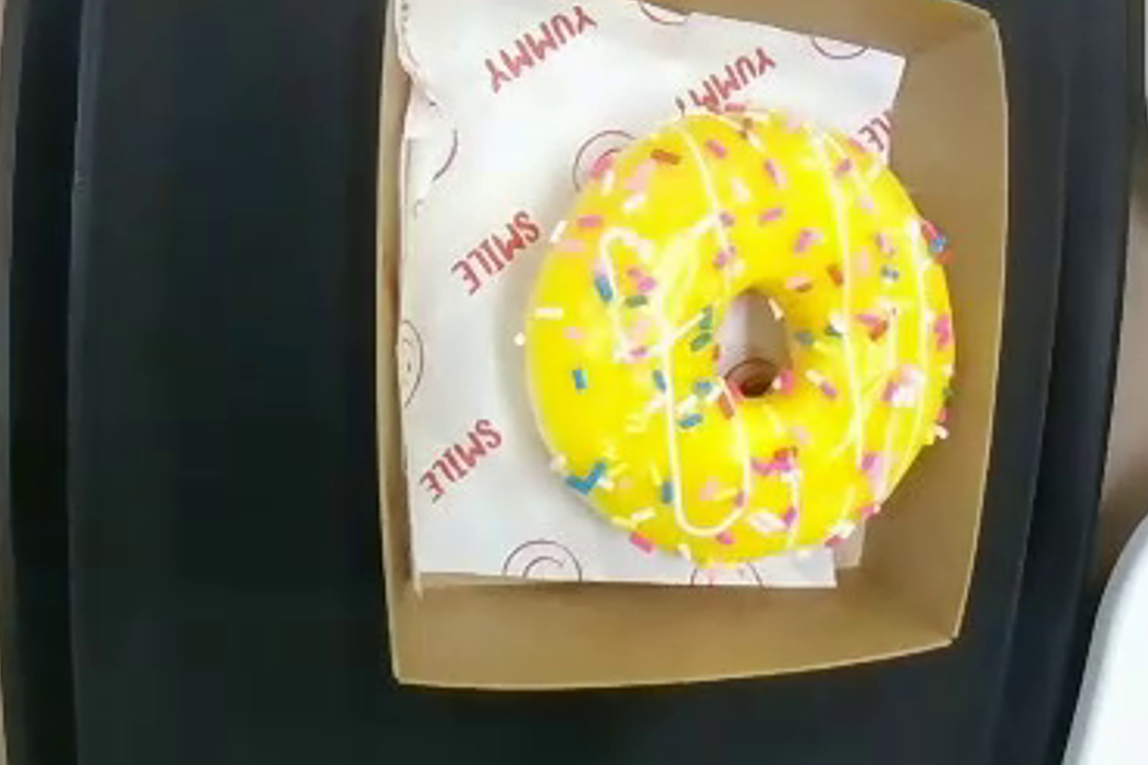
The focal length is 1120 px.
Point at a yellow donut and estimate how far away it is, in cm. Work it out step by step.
Pixel: (742, 203)
Edges: (710, 117), (765, 555)
Size in the image = sqrt((765 - 710)**2 + (555 - 117)**2) = 441 px
Actual size ~ 8.8 cm
Distance = focal length * actual size / size in the image = 1120 * 8.8 / 441 = 22.3 cm
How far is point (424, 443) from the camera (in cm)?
23.6
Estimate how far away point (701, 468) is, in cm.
21.5
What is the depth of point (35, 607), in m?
0.230
